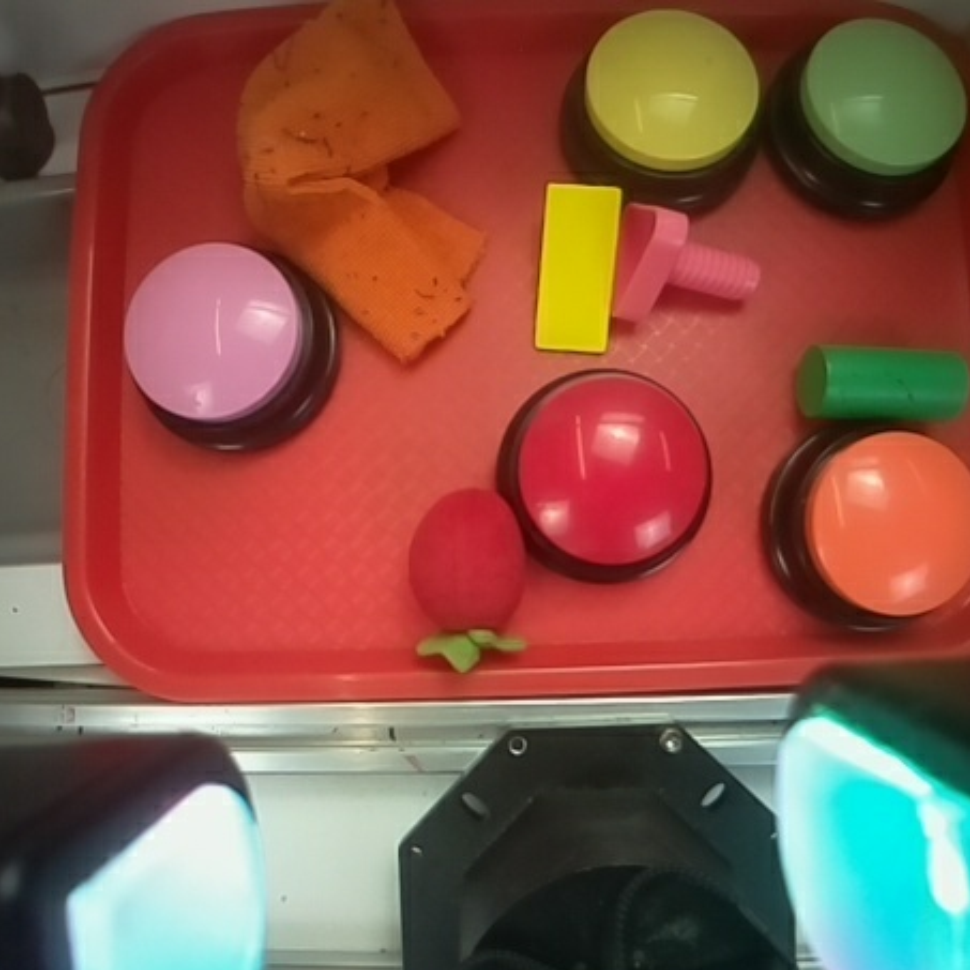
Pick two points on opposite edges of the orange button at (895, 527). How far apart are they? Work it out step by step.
Physical span: about 7.0 cm
Endpoints: (895, 433), (895, 615)
Span in the image = 615 - 433 = 182 px
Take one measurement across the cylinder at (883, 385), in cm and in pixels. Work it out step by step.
Physical span: about 2.7 cm
Endpoints: (883, 417), (885, 349)
Span in the image = sqrt((885 - 883)^2 + (417 - 349)^2) = 68 px
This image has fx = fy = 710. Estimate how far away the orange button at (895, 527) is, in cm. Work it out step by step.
Distance = focal length * physical span / span in the image = 710 * 7.0 / 182 = 27.3 cm
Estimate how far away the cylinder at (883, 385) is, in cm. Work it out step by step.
Distance = focal length * physical span / span in the image = 710 * 2.7 / 68 = 28.2 cm
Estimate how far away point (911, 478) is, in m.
0.265
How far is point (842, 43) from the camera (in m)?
0.279
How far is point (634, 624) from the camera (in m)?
0.293
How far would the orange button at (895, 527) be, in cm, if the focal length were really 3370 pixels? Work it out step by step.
Distance = focal length * physical span / span in the image = 3370 * 7.0 / 182 = 129.6 cm
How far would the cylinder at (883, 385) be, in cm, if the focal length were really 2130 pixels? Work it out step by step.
Distance = focal length * physical span / span in the image = 2130 * 2.7 / 68 = 84.6 cm
